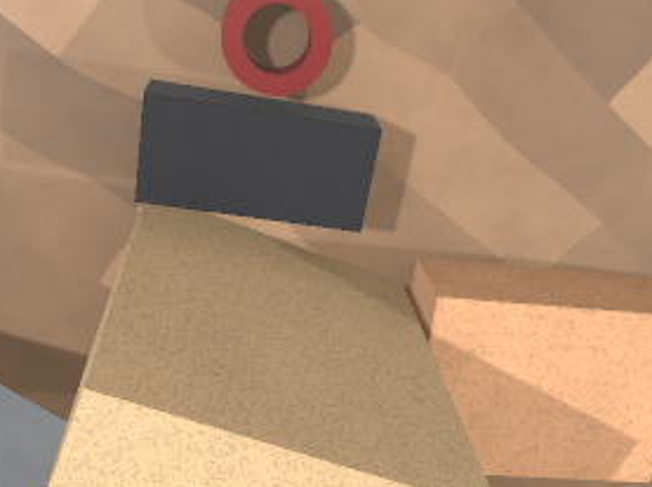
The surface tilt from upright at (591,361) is 90 deg.
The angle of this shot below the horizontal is 68 deg.
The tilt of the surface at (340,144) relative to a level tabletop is 0 deg.
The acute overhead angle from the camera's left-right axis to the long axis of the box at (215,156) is 10 deg.
